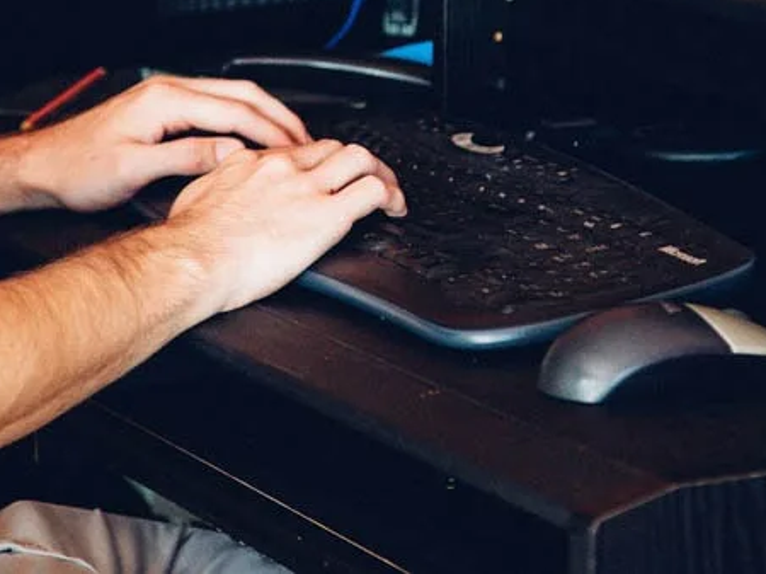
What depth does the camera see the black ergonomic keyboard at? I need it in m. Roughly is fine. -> 1.3
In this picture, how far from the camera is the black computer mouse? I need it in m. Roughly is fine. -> 1.1
